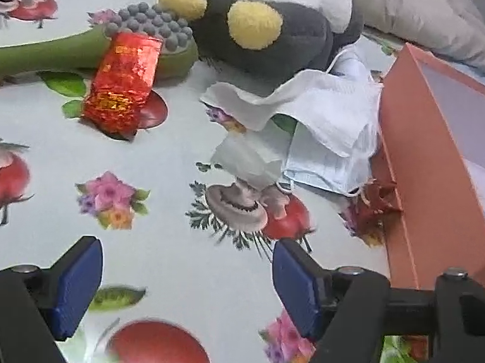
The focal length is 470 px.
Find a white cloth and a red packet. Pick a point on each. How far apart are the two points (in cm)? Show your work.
White cloth: pixel (335, 107), depth ≈ 50.0 cm
Red packet: pixel (124, 78), depth ≈ 44.0 cm
Offset across the image ≈ 22.2 cm
Depth offset = 50.0 - 44.0 = 6.0 cm
Total distance = √(offset across the image² + depth offset²) = √(22.2² + 6.0²) = 23.0 cm
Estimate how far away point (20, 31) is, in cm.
48.3
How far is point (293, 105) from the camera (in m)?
0.480
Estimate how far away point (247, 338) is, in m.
0.315
